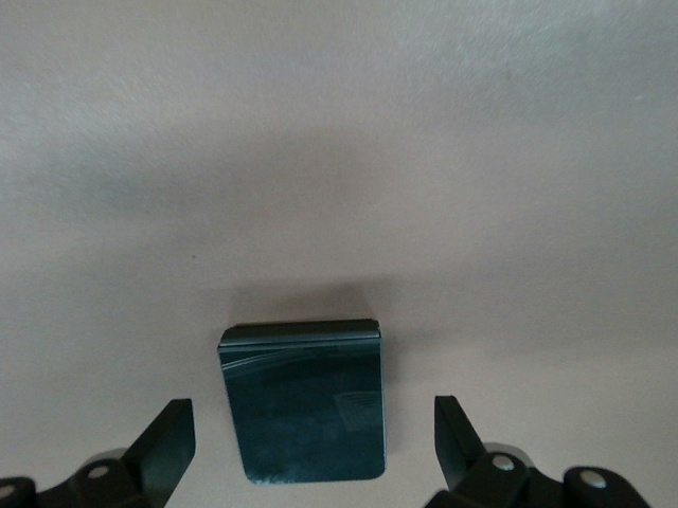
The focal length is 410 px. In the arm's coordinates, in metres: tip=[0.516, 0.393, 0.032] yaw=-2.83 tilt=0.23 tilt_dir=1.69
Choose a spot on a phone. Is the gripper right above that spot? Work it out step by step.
Phone: pixel (306, 400)
Where the gripper would land: (317, 381)
Gap right in the image: about -0.005 m
Gap up in the image: about -0.010 m
Image right, in the arm's axes = (cos(yaw), sin(yaw)) = (cos(-2.83), sin(-2.83)) = (-0.952, -0.307)
Image up, in the arm's axes = (-sin(yaw), cos(yaw)) = (0.307, -0.952)
Move = gap right * image right + gap up * image up = -0.005 * (-0.952, -0.307) + (-0.010) * (0.307, -0.952) = (0.002, 0.011) m
New position = tip + move = (0.516, 0.393) + (0.002, 0.011) = (0.518, 0.404) m
Distance to move = sqrt(0.002^2 + 0.011^2) = 0.011 m
Lined up (within 0.02 m)? 0.011 < 0.02, so yes
